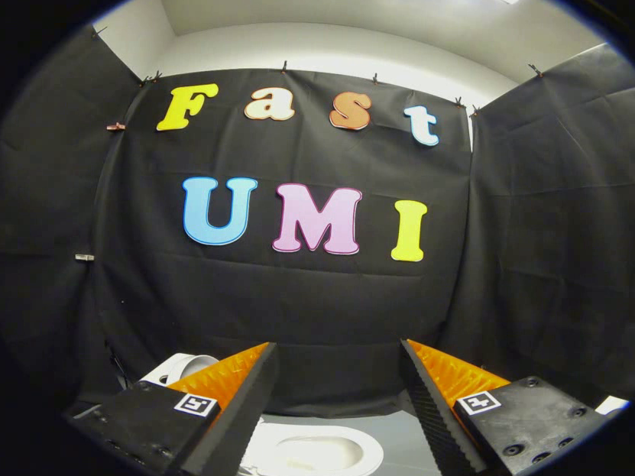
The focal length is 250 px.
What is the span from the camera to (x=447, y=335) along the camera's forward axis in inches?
40.37

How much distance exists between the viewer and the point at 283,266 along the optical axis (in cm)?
98.9

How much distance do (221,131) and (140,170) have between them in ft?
1.578

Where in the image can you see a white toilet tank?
(179, 367)

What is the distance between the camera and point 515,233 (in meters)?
0.798

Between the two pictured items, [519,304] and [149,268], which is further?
[149,268]

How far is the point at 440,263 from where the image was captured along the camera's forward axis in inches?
42.15

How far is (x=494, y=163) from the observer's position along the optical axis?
97.4cm

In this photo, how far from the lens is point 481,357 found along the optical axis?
2.654 feet

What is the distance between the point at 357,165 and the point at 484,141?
76.9cm

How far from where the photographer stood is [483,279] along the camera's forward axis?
3.087 feet

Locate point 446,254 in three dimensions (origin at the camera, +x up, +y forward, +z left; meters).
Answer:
(-0.091, 1.077, -0.611)

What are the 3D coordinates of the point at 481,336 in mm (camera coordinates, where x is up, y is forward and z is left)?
(-505, 851, -715)

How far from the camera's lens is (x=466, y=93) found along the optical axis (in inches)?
49.96

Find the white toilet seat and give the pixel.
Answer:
[312,456]

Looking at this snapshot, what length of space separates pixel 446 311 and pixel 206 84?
1936 millimetres

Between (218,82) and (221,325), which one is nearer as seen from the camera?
(221,325)

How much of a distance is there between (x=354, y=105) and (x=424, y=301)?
1.186 metres

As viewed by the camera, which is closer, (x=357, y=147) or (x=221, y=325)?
(x=221, y=325)

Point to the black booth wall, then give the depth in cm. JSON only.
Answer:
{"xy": [305, 299], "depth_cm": 98.3}

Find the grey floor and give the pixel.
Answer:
(409, 445)
